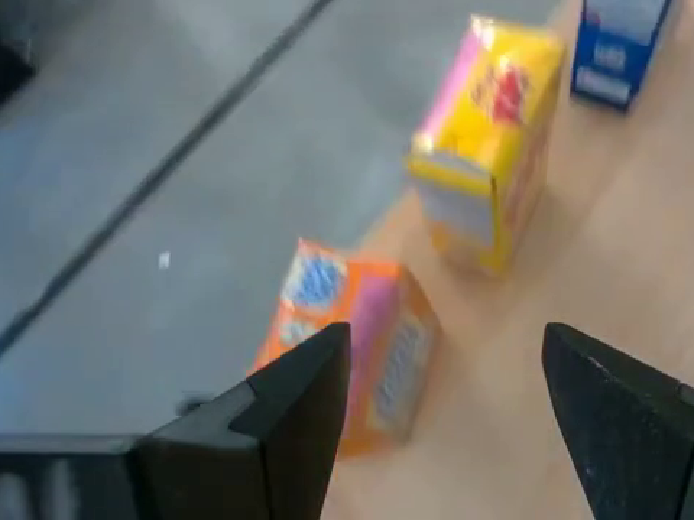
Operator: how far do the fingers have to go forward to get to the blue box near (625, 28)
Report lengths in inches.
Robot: 6.8 in.
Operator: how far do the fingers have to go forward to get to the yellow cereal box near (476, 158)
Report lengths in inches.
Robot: 3.1 in.
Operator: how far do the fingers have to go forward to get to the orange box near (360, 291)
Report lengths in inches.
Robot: 2.1 in.
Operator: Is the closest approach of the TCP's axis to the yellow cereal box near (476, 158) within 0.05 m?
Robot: Yes.
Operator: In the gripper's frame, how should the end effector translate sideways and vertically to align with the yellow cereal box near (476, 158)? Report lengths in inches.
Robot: Right: 0.5 in; up: 1.3 in.
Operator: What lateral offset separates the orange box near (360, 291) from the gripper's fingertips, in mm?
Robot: Left: 28 mm.
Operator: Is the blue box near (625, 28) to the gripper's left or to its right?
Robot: Right.
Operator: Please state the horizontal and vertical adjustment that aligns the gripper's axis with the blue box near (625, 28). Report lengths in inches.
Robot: Right: 4.0 in; up: 3.5 in.
